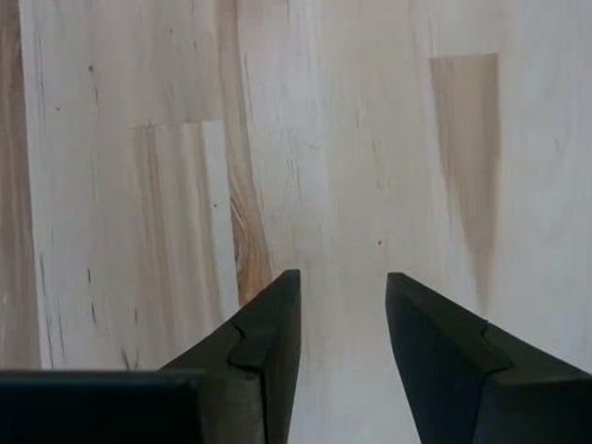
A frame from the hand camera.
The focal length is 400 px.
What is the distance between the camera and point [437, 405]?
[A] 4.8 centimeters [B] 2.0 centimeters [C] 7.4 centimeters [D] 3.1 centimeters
[C] 7.4 centimeters
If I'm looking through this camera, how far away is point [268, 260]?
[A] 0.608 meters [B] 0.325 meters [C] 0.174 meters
[C] 0.174 meters
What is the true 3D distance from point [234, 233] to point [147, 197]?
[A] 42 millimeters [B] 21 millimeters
[A] 42 millimeters
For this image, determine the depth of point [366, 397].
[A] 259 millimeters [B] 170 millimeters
[B] 170 millimeters
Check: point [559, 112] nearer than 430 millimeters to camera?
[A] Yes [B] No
[A] Yes
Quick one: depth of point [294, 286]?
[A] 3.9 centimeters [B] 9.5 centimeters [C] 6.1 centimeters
[B] 9.5 centimeters
